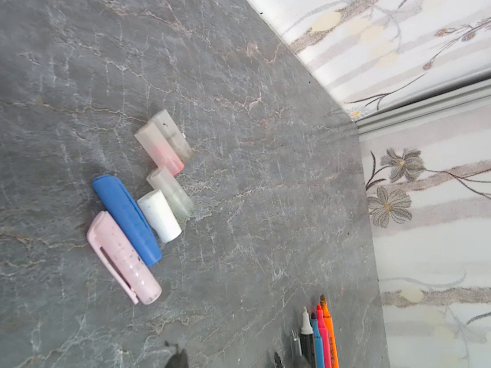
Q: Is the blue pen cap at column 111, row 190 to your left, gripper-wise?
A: yes
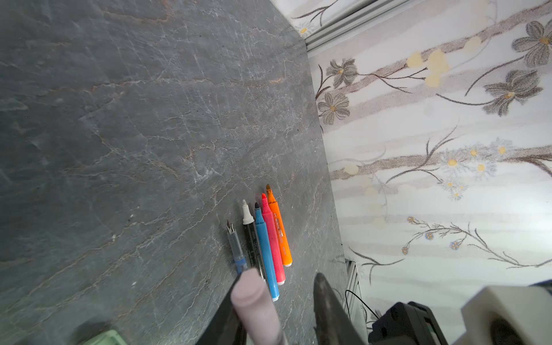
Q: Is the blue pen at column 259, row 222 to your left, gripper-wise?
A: yes
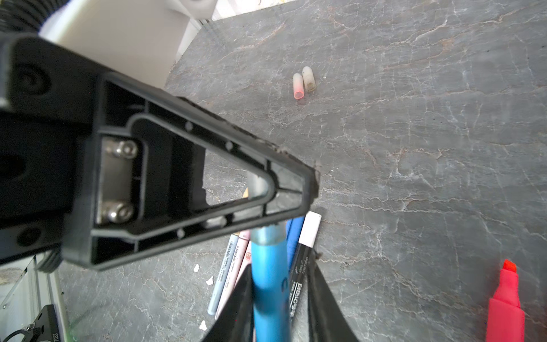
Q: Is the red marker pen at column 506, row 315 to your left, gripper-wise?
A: no
